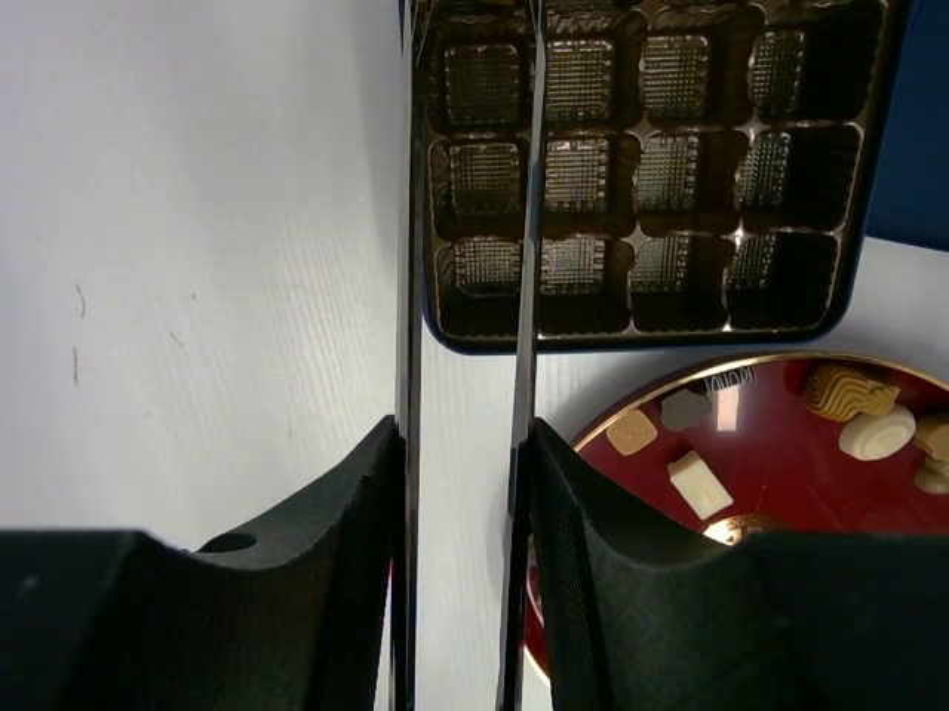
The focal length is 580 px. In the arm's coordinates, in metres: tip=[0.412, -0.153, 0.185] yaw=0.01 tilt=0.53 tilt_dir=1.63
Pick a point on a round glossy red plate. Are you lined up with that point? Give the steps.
Round glossy red plate: at (773, 452)
Where the gripper would land: (474, 286)
Offset right in the image ≈ 0.173 m
Offset up in the image ≈ -0.098 m
Image right, in the arm's axes = (cos(yaw), sin(yaw)) = (cos(0.01), sin(0.01)) = (1.000, 0.010)
Image up, in the arm's axes = (-sin(yaw), cos(yaw)) = (-0.010, 1.000)
Move = offset right · image right + offset up · image up = 0.173 · (1.000, 0.010) + (-0.098) · (-0.010, 1.000) = (0.174, -0.096) m
Goal = tip + move = (0.412, -0.153) + (0.174, -0.096) = (0.586, -0.249) m
Length of the move = √(0.174² + (-0.096)²) = 0.199 m
Lined up (within 0.02 m)? 0.199 ≥ 0.02, so no
